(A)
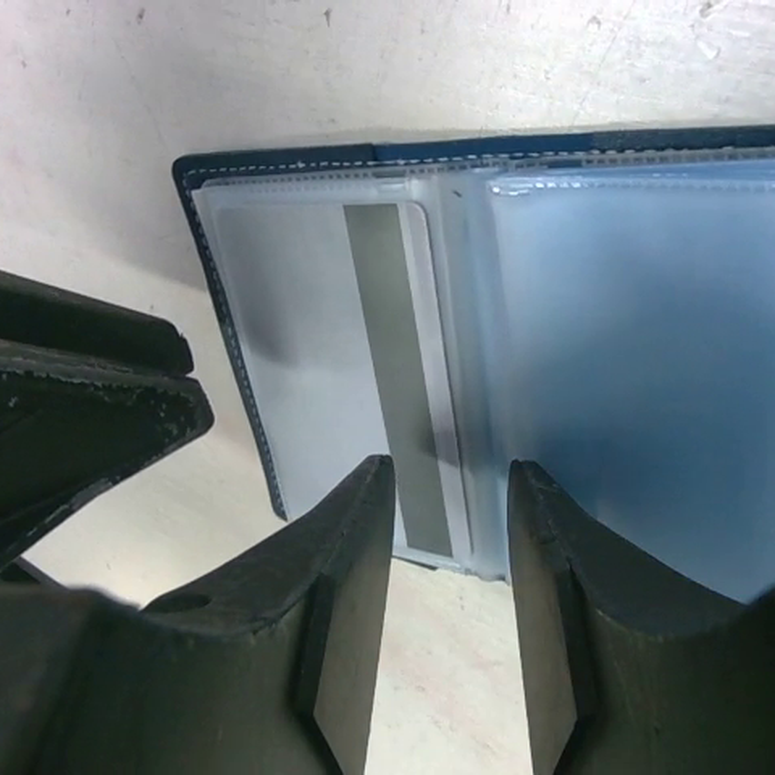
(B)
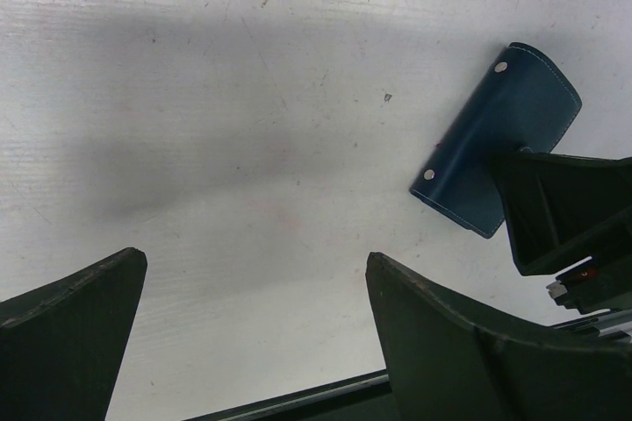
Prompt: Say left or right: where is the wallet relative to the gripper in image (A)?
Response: right

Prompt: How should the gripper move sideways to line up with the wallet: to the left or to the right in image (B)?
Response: right

